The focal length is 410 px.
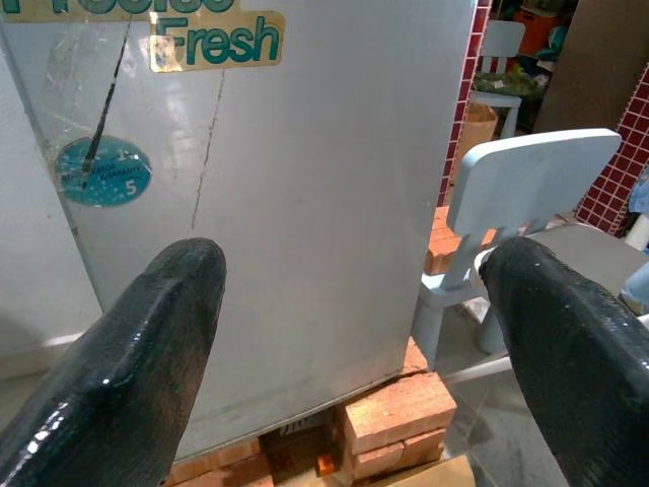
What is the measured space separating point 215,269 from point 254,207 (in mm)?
366

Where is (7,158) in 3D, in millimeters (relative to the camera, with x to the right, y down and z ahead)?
(-597, -152, 759)

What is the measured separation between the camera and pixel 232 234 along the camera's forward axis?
0.460m

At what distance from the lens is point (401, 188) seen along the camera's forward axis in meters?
0.543

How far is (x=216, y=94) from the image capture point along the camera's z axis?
14.77 inches

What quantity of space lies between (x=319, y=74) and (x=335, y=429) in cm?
68.5

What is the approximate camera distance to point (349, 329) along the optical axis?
650 millimetres

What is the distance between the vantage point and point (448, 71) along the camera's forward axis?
1.586ft

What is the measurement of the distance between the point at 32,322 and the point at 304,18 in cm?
96.7

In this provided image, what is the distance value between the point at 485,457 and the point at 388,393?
0.967 feet

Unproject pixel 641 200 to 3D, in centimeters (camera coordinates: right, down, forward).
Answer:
(105.1, -13.3, 135.8)

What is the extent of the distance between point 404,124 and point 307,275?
0.227m

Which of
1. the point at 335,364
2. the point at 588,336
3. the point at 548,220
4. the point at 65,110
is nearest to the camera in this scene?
the point at 588,336

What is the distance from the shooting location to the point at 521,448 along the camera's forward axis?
0.886 meters

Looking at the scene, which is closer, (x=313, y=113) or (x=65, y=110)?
(x=65, y=110)

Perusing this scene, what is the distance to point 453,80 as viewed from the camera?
49.3 cm

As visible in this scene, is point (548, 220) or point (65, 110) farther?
point (548, 220)

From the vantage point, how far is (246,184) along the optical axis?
43.5 cm

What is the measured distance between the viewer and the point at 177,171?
397 millimetres

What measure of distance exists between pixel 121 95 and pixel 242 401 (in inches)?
18.26

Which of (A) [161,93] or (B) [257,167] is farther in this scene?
(B) [257,167]

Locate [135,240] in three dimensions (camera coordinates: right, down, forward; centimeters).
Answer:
(-19.5, 0.1, 41.6)

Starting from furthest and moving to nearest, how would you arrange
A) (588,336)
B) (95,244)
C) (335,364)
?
(335,364), (95,244), (588,336)
